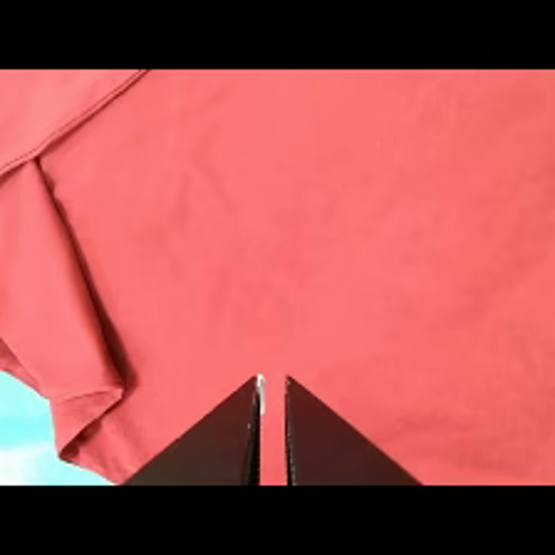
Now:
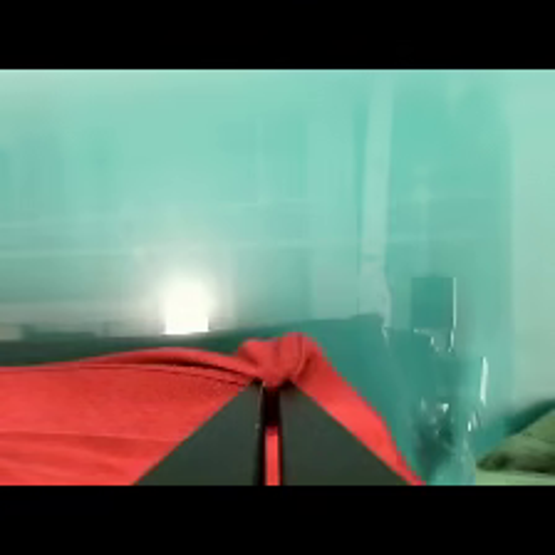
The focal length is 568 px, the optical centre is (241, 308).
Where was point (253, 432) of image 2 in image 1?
on the gripper
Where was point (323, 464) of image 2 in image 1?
on the gripper
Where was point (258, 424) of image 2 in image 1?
on the gripper
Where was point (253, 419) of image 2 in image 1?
on the gripper
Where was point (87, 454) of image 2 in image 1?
out of view
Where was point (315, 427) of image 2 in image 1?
on the gripper
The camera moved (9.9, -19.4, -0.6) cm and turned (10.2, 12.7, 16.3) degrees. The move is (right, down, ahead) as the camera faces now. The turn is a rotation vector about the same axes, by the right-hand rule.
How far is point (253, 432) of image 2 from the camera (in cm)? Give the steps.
Match in image 1: it moves with the camera, so can't triangulate
Depth: about 12.7 cm
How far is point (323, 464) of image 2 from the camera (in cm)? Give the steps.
Match in image 1: it moves with the camera, so can't triangulate
Depth: about 11.3 cm
